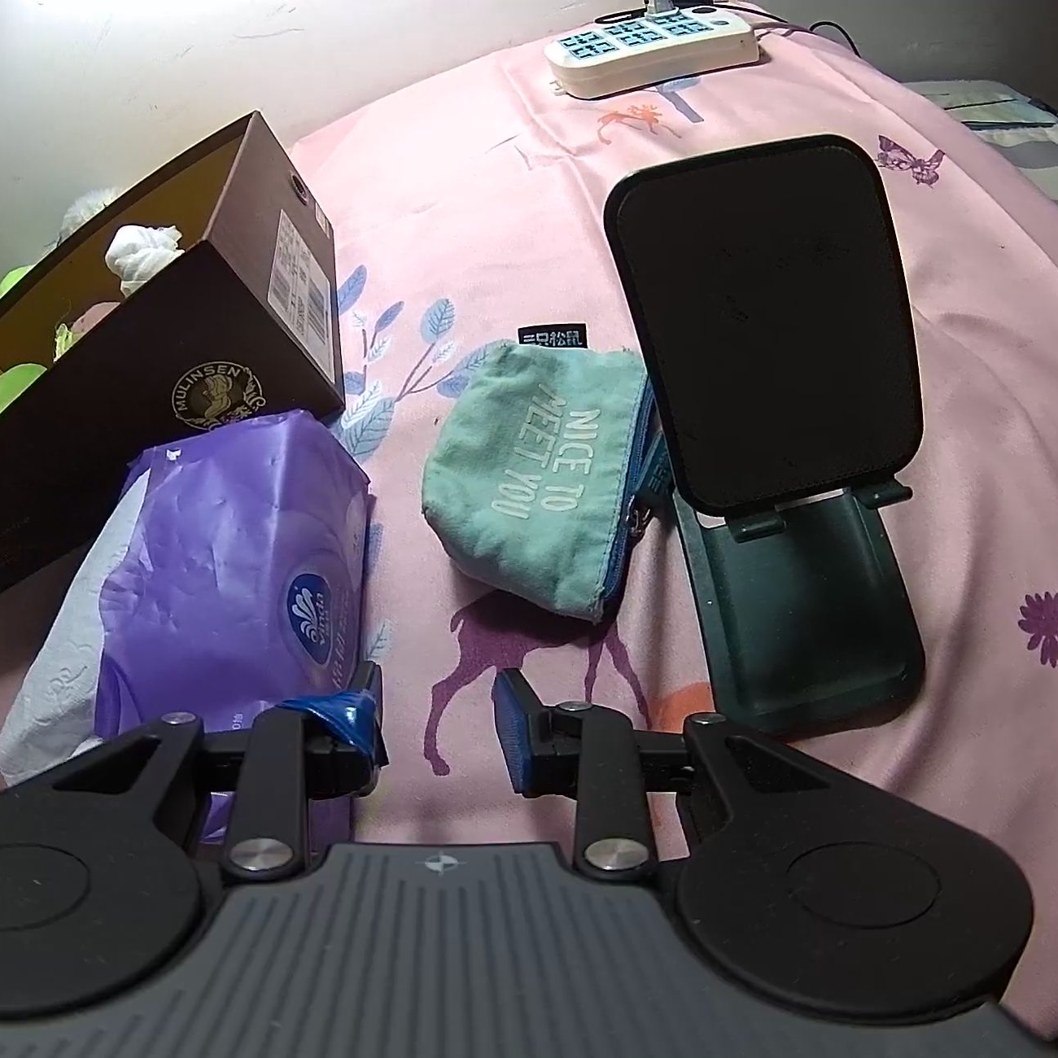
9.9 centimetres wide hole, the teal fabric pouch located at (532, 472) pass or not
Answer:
yes
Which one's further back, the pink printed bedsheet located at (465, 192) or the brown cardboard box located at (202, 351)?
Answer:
the pink printed bedsheet
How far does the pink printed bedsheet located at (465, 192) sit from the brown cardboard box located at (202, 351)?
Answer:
21.5 centimetres
